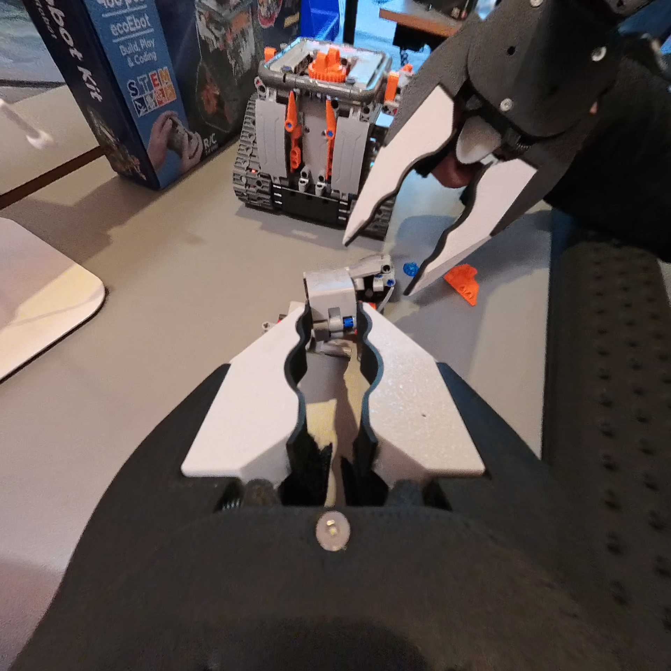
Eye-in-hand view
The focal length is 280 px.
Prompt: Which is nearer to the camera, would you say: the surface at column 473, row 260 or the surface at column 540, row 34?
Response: Closer: the surface at column 540, row 34

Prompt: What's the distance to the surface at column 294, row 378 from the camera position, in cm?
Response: Its depth is about 10.1 cm.

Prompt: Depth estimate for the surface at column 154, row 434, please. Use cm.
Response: Roughly 7.0 cm.

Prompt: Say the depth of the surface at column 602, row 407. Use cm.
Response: Around 19.0 cm.

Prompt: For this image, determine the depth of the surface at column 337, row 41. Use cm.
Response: 199.1 cm or so.

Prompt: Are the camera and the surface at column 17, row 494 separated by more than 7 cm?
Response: Yep

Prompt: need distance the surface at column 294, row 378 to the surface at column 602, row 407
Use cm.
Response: 21.7 cm or so.

